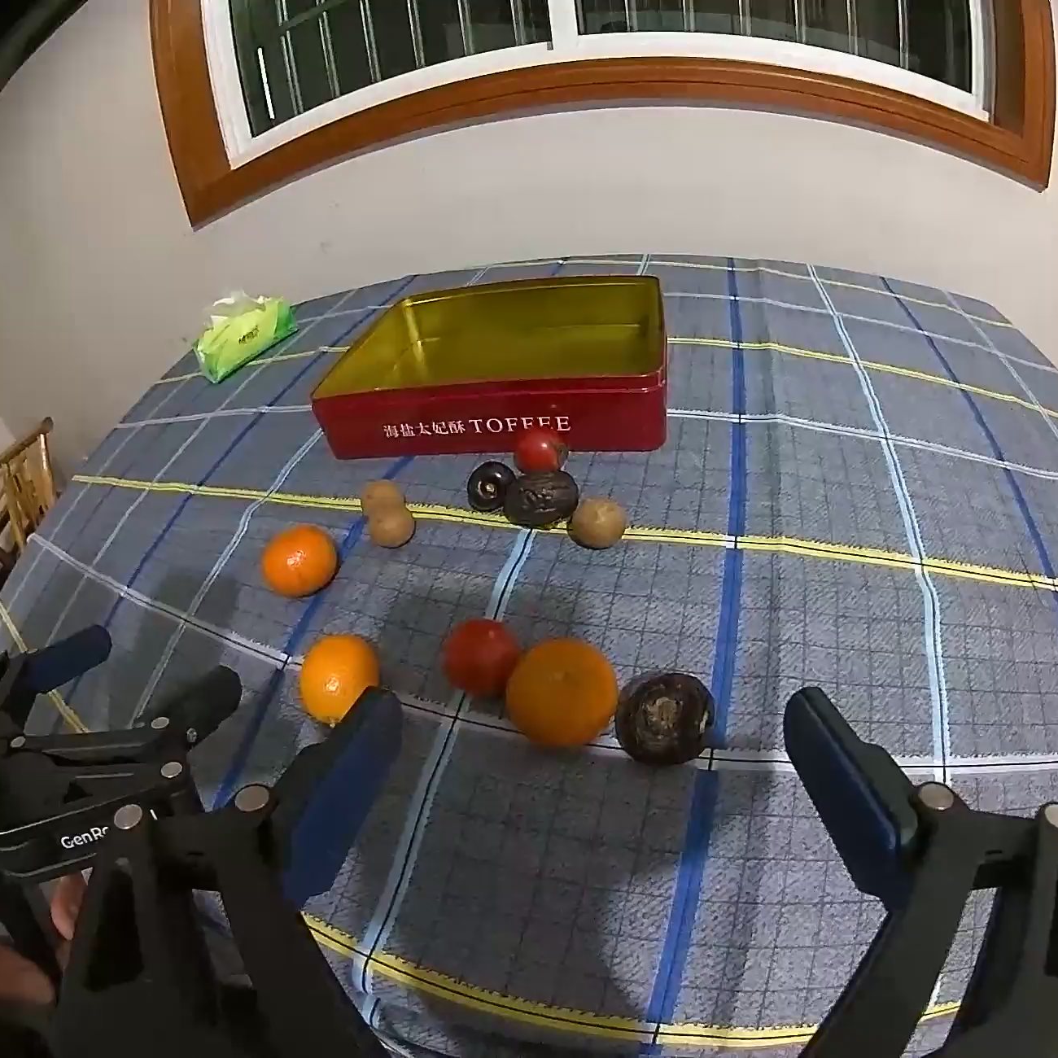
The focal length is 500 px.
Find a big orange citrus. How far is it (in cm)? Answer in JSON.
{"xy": [561, 692], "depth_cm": 17.1}
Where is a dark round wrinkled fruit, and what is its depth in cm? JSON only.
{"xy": [666, 710], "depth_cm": 17.2}
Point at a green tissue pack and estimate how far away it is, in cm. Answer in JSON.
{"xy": [245, 325], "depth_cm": 46.8}
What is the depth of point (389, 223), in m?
0.651
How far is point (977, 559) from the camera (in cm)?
22.3
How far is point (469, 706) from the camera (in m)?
0.201
